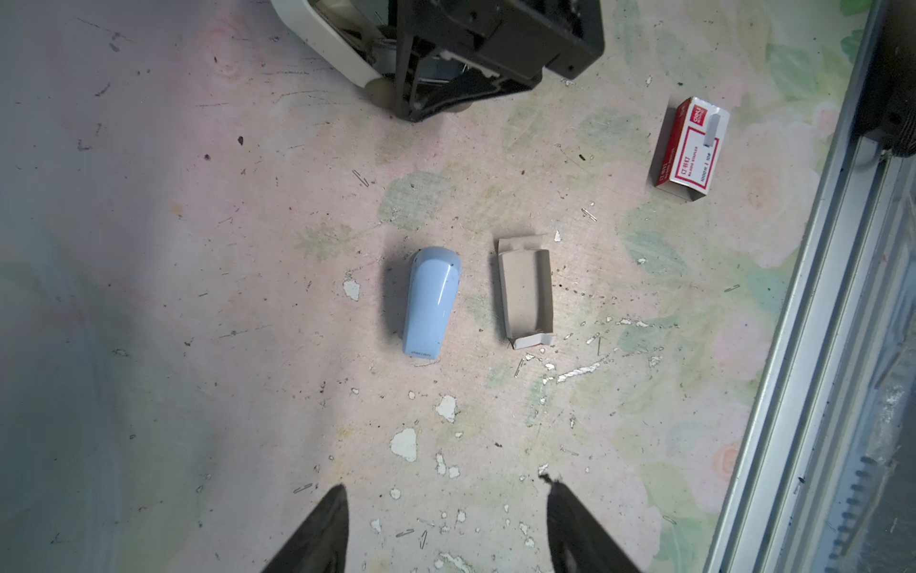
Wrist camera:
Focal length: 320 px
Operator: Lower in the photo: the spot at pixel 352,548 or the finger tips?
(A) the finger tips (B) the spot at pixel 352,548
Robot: B
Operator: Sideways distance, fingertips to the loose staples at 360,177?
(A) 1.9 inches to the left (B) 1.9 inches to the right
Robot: A
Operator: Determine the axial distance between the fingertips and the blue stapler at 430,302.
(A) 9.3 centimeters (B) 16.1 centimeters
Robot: A
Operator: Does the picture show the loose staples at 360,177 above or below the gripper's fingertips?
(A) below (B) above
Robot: B
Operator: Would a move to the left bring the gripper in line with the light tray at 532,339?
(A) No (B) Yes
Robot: A
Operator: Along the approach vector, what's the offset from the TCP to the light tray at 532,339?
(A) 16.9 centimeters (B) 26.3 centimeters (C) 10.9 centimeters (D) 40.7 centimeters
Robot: C
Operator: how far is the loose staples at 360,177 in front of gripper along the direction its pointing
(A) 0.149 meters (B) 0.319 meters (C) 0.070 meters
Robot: A
